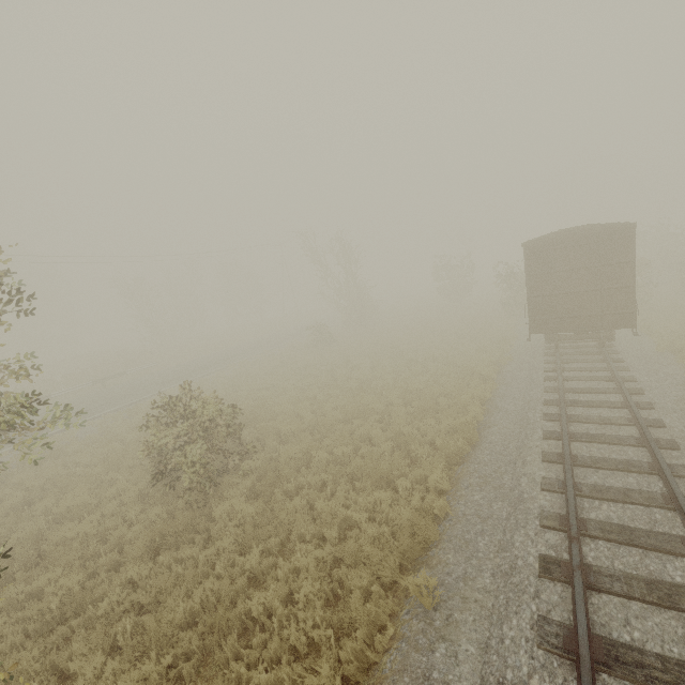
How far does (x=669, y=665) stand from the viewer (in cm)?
371

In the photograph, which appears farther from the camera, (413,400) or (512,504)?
(413,400)

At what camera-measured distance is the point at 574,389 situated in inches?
424

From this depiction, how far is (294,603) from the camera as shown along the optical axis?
5660mm

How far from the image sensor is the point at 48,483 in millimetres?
11773

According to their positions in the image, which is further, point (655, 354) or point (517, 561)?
point (655, 354)

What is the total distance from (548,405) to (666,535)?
5113mm

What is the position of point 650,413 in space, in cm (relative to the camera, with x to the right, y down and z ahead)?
(785, 182, 873)

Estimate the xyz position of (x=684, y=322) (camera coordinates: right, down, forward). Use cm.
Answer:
(1685, -98, 1688)

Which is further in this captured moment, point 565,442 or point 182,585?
point 565,442

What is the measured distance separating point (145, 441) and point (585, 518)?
9.86 meters

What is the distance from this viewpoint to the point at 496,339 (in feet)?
62.8

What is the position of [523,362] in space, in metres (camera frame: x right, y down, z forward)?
(7.77, 0.85, 14.66)

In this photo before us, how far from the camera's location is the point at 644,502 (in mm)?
5922

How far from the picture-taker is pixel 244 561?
6840 mm

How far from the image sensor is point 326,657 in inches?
195

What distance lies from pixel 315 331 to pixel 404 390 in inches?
547

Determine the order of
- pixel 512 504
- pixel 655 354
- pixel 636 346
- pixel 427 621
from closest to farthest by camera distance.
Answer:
pixel 427 621, pixel 512 504, pixel 655 354, pixel 636 346

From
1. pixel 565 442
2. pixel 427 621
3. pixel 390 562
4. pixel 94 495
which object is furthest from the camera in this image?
pixel 94 495
